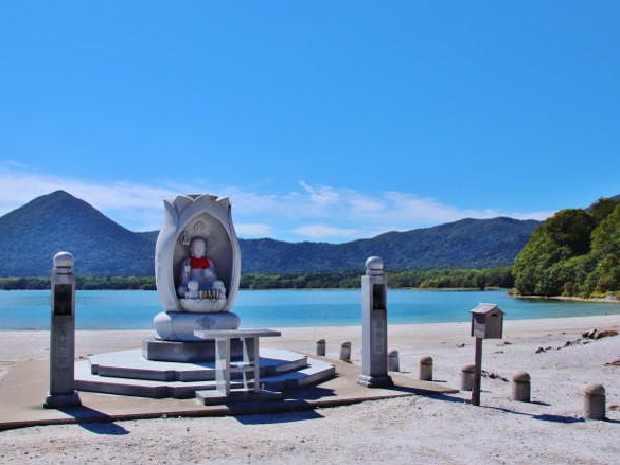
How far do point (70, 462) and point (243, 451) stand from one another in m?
1.87

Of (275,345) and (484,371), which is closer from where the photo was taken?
(484,371)

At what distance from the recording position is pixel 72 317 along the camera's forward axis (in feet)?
28.1

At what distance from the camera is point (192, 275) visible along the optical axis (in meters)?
12.1

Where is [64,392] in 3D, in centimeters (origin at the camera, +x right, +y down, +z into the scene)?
(-370, 241, 848)

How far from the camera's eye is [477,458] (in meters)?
6.51

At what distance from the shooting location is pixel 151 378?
9816 mm

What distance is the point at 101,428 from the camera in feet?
24.5

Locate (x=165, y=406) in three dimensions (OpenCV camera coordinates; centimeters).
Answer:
(-218, 263, 859)

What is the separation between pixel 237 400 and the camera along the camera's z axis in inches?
348

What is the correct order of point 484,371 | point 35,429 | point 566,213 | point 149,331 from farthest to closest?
1. point 566,213
2. point 149,331
3. point 484,371
4. point 35,429

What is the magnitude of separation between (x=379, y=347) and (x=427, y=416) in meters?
2.12

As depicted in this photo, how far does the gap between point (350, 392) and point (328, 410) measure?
1200 mm

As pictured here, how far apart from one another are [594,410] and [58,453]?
291 inches

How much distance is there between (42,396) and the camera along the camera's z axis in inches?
366

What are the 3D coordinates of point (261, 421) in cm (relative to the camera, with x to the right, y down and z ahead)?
(-70, 268, 811)

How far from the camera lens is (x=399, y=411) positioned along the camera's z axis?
8.80 m

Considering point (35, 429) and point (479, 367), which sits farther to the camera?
point (479, 367)

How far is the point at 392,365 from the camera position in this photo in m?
14.2

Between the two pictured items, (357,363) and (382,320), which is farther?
(357,363)

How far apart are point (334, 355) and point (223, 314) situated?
7515mm

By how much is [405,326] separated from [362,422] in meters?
27.7

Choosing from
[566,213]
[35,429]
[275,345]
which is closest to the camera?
[35,429]
